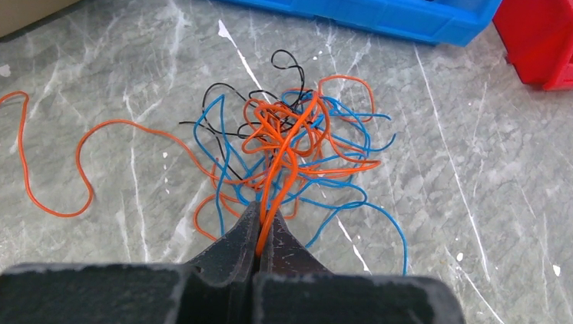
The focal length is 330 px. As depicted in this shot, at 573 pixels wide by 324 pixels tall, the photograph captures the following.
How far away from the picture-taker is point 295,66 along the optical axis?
12.63 inches

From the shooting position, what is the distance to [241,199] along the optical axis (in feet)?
0.84

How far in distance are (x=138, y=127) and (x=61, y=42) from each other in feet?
0.32

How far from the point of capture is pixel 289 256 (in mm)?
86

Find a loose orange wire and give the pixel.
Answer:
[25,170]

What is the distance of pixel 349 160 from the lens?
0.29 m

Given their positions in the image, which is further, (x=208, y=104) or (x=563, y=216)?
(x=563, y=216)

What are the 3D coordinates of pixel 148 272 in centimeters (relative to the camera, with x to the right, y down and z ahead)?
(-1.4, 1.1, 3.3)

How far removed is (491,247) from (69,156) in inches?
14.23

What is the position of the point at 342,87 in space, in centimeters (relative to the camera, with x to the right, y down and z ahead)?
(5.4, -7.3, 32.7)

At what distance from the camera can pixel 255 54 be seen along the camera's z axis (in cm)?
31.4

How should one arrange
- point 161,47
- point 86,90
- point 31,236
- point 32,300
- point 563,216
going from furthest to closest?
point 563,216 > point 161,47 > point 86,90 > point 31,236 > point 32,300

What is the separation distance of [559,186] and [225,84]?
14.27 inches

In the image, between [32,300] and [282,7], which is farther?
[282,7]

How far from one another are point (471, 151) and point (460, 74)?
9.8cm

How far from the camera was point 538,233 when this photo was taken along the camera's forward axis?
1.061ft

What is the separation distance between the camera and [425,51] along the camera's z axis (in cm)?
38.0

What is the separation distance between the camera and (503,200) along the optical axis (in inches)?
12.87
